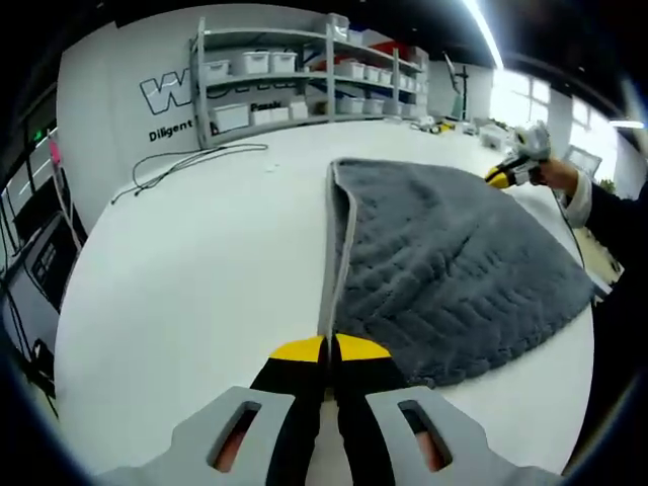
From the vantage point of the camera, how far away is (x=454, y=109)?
1.625 metres

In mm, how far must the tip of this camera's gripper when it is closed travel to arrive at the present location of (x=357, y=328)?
22

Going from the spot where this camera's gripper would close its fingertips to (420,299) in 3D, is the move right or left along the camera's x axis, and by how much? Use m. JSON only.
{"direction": "right", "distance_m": 0.068}

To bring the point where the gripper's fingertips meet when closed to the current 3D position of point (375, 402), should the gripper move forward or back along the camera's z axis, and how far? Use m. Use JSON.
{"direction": "back", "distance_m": 0.069}

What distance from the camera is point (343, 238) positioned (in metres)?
0.202

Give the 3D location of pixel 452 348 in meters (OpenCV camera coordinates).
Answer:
(0.077, 0.066, 0.105)

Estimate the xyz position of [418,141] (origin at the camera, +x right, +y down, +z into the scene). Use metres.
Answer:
(0.346, -0.384, 0.700)

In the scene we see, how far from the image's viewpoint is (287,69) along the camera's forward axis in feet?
5.973

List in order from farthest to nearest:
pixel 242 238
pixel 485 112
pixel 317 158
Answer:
pixel 485 112 > pixel 317 158 > pixel 242 238

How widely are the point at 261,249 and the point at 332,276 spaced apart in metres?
0.082

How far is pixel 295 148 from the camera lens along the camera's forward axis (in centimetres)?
57.8

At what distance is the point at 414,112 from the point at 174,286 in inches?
217.67

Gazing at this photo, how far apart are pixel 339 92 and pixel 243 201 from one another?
405.1 cm

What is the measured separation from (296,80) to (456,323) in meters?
3.504

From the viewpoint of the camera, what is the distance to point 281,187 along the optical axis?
1.084 feet

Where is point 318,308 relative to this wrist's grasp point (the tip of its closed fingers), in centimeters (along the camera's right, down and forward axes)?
(-0.4, -0.3, 2.4)

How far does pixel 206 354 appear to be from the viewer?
0.114 m

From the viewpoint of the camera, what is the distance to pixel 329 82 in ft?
7.296

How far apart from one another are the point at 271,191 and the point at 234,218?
0.084 meters

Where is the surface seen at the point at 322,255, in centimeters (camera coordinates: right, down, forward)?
(-0.5, 1.2, 19.4)

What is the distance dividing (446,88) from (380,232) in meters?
6.351

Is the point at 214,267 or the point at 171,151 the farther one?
the point at 171,151

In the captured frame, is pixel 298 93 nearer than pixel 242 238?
No

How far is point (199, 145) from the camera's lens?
2194mm

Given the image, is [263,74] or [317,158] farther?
[263,74]

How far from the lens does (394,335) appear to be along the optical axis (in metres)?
0.120

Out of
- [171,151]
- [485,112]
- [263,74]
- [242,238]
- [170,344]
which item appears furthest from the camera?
[485,112]
